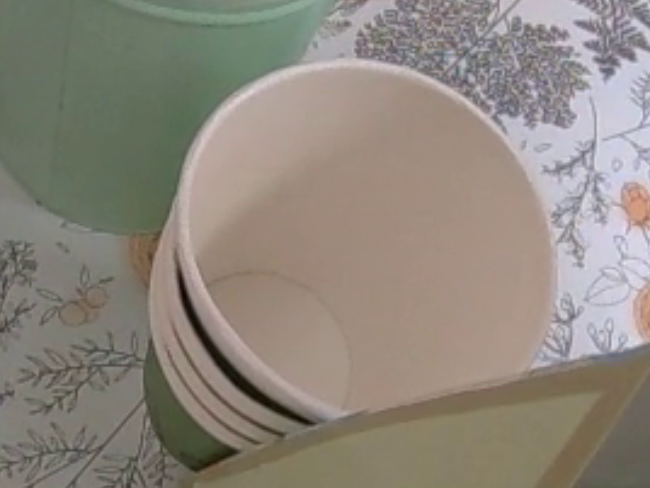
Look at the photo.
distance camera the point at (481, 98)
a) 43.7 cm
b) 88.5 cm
a
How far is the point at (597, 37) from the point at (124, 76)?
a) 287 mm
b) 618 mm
a
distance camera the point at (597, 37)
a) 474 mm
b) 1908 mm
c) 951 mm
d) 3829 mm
a
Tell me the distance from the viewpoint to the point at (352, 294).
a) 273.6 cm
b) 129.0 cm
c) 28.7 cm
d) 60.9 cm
c
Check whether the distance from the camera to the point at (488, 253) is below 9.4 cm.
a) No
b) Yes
a
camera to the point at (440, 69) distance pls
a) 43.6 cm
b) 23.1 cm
a
